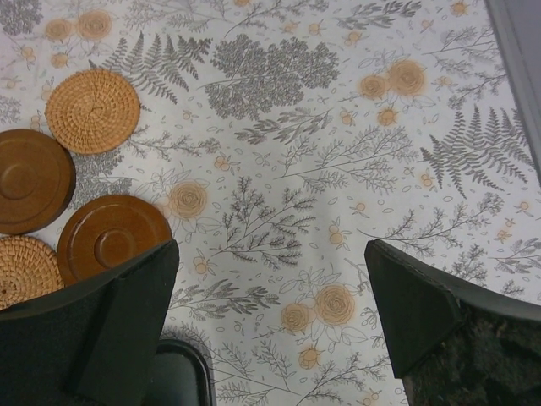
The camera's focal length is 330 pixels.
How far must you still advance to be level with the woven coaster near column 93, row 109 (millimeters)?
Approx. 225 millimeters.
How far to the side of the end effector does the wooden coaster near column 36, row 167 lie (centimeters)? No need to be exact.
Left by 24 centimeters.
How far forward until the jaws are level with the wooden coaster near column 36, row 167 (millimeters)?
Approx. 164 millimeters.
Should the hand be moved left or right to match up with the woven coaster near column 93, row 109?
Left.
